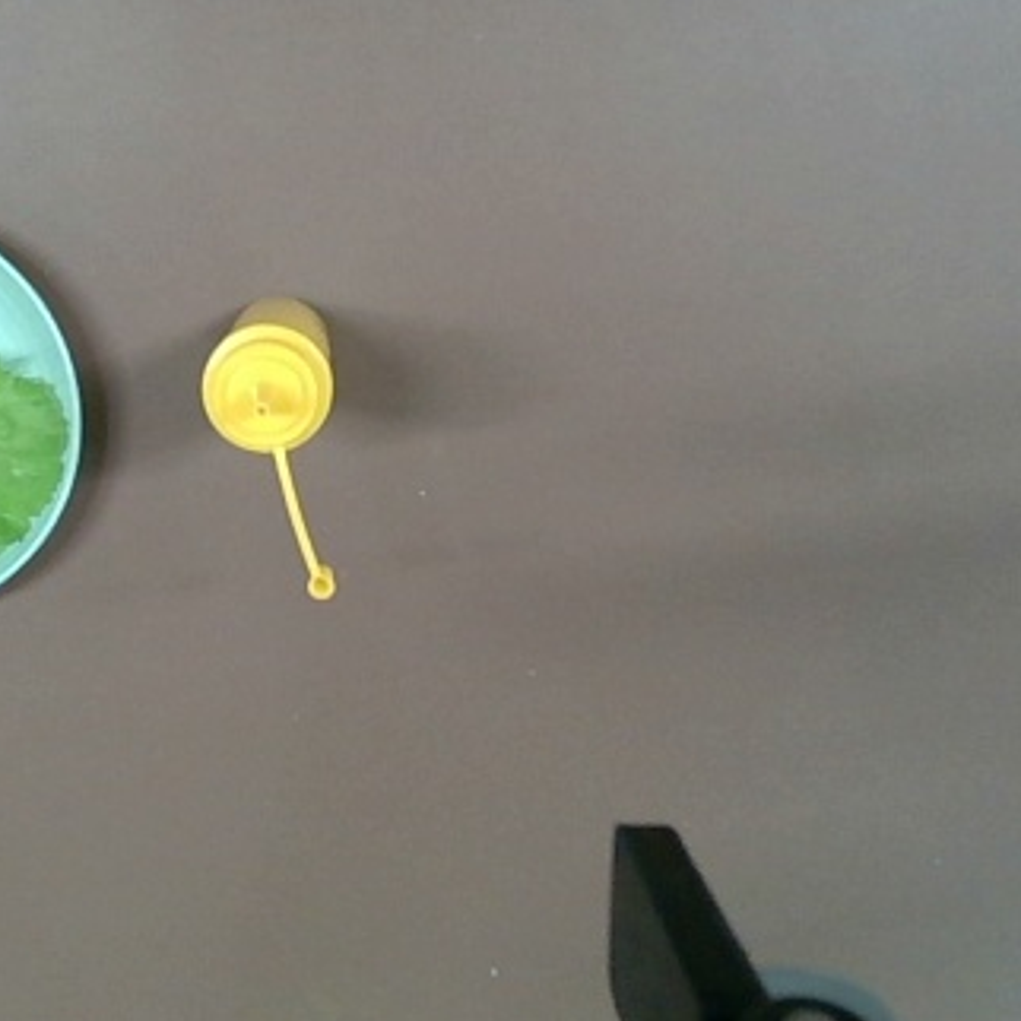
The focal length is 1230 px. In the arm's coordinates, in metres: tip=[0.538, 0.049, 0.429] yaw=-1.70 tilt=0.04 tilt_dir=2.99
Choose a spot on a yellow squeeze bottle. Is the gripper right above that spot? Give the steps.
Yellow squeeze bottle: at (267, 382)
Where the gripper would land: (307, 446)
Gap right in the picture ≈ -0.013 m
Gap up in the picture ≈ 0.024 m
Picture right, in the arm's axes = (cos(yaw), sin(yaw)) = (cos(-1.70), sin(-1.70)) = (-0.129, -0.992)
Picture up, in the arm's axes = (-sin(yaw), cos(yaw)) = (0.992, -0.129)
Move = gap right * picture right + gap up * picture up = -0.013 * (-0.129, -0.992) + 0.024 * (0.992, -0.129) = (0.025, 0.010) m
Goal = tip + move = (0.538, 0.049) + (0.025, 0.010) = (0.563, 0.059) m
Distance to move = sqrt(0.025^2 + 0.010^2) = 0.027 m
Lined up (within 0.02 m)? 0.027 >= 0.02, so no
